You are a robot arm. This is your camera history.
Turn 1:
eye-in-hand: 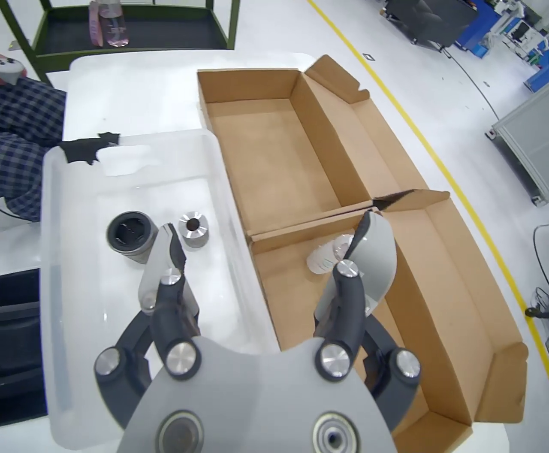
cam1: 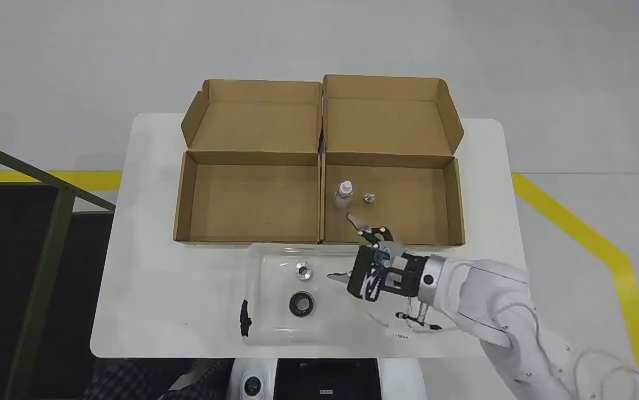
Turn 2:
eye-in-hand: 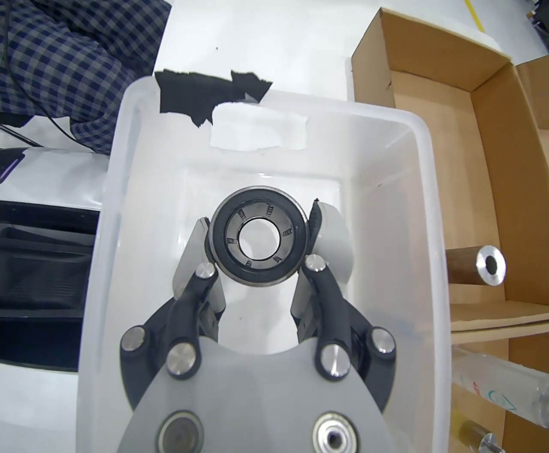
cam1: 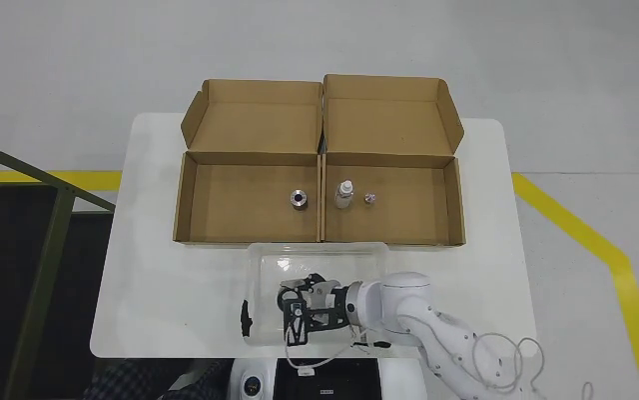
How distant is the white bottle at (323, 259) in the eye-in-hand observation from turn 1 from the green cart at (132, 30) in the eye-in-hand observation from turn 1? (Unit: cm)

110.3

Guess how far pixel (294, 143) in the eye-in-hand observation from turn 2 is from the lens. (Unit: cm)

16.8

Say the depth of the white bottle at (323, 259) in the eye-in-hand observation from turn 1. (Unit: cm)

27.8

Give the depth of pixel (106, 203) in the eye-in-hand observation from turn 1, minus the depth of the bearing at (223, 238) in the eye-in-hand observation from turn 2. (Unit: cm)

19.6

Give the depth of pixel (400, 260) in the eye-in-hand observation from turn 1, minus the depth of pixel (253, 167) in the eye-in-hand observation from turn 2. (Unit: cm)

8.9

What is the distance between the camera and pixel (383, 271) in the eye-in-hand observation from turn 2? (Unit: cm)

15.6

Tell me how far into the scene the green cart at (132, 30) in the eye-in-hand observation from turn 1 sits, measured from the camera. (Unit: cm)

74.4

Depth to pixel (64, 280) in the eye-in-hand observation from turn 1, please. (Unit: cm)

25.8

